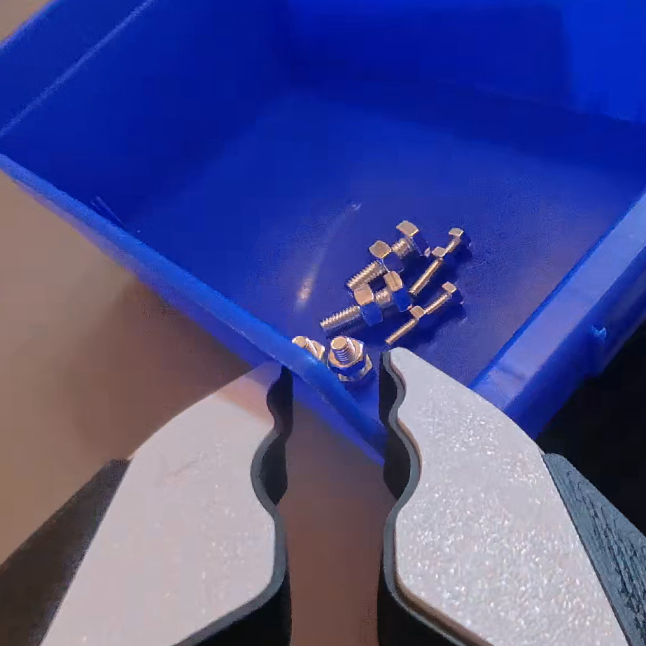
Roughly how far is point column 644, row 179 from point column 148, row 352 in the actual scene (inches)?
about 10.3 inches
Compare the depth of point column 644, row 179 and point column 394, row 421; which is closer to the camera?
point column 394, row 421
What depth would a depth sensor at the camera report for point column 129, row 393 (inches)?
about 12.6 inches
From where this photo was taken, how far away is point column 418, row 453 (inches)?
about 3.6 inches
Where along the depth axis is point column 148, row 352, counting from the camera (inches)?
about 13.1 inches
Tell me the distance from the camera to point column 316, row 318. Report lengths in inches.
about 9.8 inches
